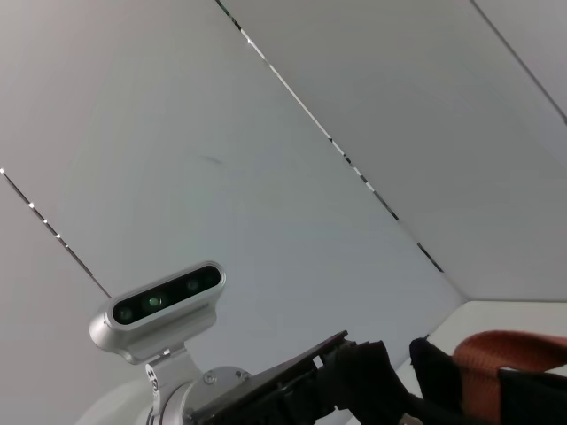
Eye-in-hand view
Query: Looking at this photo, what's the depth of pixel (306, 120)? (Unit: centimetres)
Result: 84.6 cm.
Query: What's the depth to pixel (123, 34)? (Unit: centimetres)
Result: 79.4 cm.
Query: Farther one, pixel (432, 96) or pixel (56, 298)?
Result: Pixel (56, 298).
